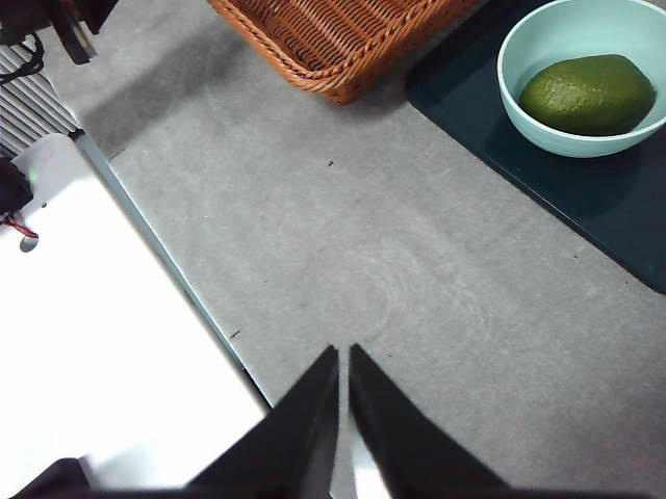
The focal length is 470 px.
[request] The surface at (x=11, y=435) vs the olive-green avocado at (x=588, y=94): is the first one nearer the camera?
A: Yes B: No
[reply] B
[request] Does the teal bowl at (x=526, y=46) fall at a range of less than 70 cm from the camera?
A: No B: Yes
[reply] B
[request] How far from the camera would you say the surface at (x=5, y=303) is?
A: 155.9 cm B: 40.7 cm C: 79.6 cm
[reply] B
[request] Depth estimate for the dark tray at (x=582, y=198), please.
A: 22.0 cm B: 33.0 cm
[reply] B
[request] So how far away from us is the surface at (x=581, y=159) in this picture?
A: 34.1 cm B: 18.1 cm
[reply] A
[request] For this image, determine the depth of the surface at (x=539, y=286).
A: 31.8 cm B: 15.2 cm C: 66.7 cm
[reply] A
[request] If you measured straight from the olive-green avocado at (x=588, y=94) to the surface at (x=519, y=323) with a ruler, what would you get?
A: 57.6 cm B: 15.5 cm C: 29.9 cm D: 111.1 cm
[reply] B
